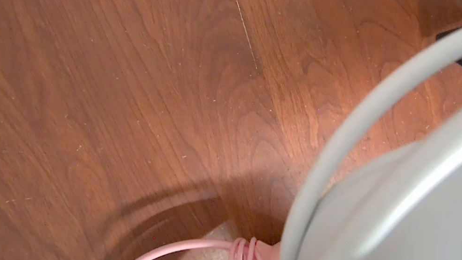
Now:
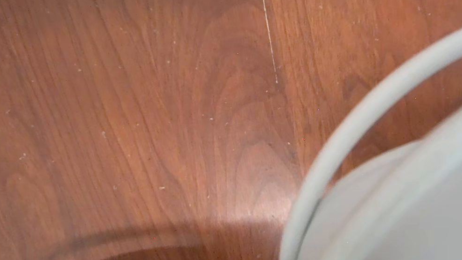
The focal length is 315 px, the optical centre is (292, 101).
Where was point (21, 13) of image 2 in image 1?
[72, 43]
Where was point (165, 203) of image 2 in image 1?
[188, 168]
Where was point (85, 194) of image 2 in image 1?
[127, 170]
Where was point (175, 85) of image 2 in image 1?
[186, 80]
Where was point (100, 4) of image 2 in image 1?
[128, 30]
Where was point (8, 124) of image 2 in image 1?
[67, 125]
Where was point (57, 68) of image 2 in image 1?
[101, 79]
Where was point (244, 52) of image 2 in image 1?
[232, 50]
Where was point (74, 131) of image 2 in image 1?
[116, 123]
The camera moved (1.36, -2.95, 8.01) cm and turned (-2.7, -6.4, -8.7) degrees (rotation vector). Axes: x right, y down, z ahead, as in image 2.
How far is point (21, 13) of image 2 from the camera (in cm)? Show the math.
Match in image 1: (72, 43)
Lens distortion: small, but non-square pixels can throw off triangulation
Depth by eye ≈ 15.8 cm
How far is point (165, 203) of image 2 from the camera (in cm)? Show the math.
Match in image 1: (188, 168)
Lens distortion: small, but non-square pixels can throw off triangulation
Depth by eye ≈ 18.8 cm
